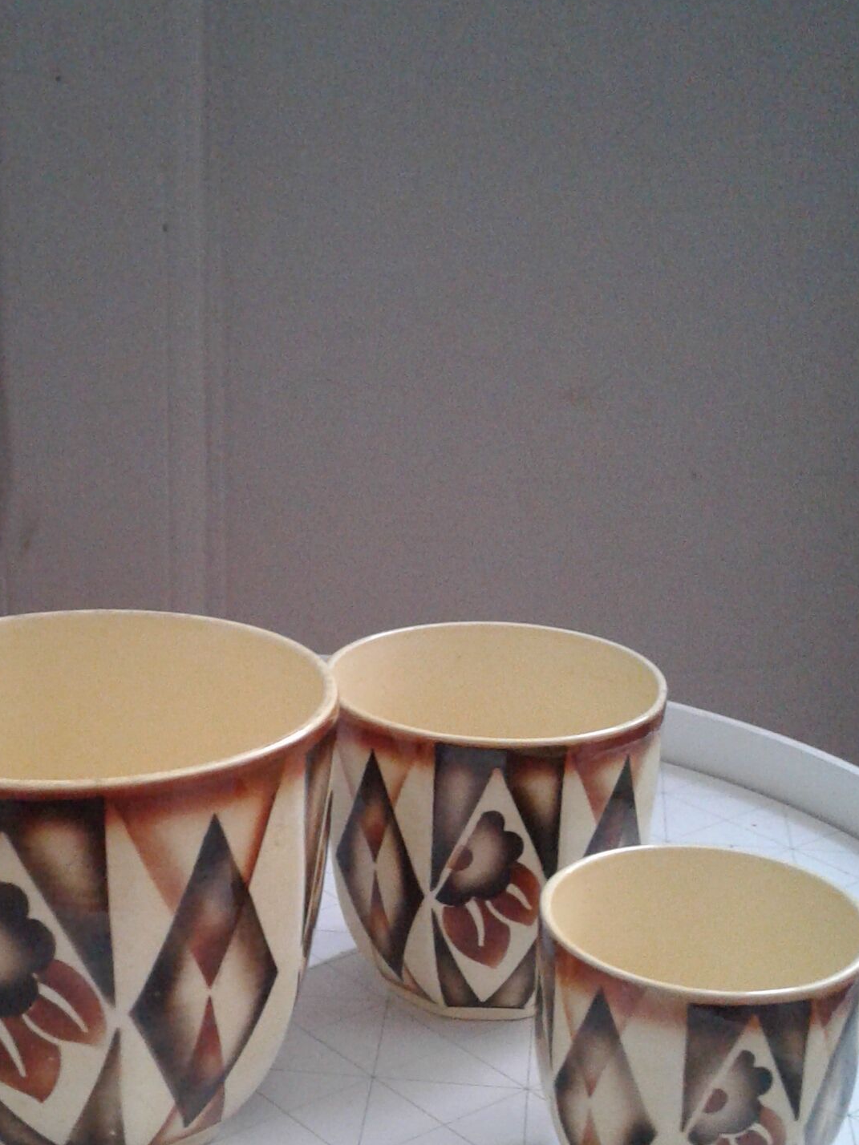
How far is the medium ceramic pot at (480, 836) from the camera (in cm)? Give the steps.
Opposite edges: (499, 622), (499, 1019)
True size ≈ 12.7 cm
Size in pixels = 1019 - 622 = 397 px
Focal length ≈ 1710 px
Distance from the camera = focal length × true size / size in pixels = 1710 × 12.7 / 397 = 54.7 cm
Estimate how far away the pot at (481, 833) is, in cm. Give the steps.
Opposite edges: (500, 623), (500, 1019)
True size ≈ 12.7 cm
Size in pixels = 1019 - 623 = 396 px
Distance from the camera = focal length × true size / size in pixels = 1710 × 12.7 / 396 = 54.8 cm
